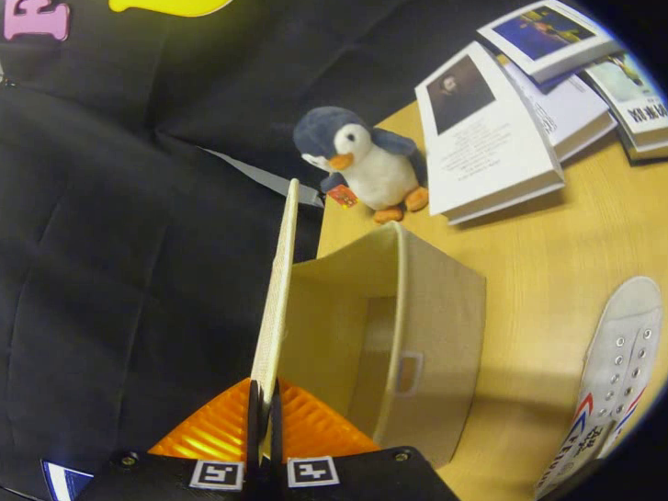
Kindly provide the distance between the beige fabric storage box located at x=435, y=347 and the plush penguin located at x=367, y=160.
296 millimeters
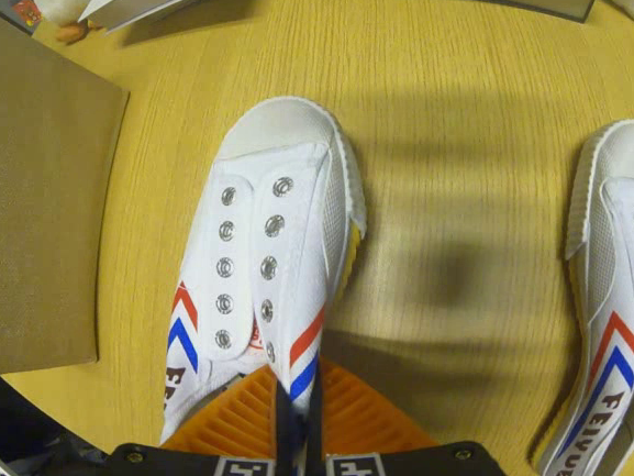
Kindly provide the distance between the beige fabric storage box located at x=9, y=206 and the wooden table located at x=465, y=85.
310 millimeters
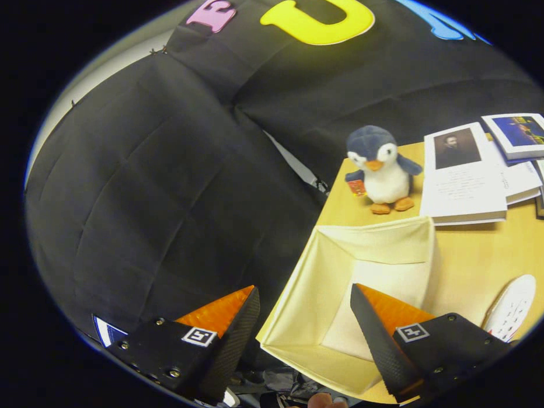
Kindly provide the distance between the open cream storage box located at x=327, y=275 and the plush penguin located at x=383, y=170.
263 millimeters
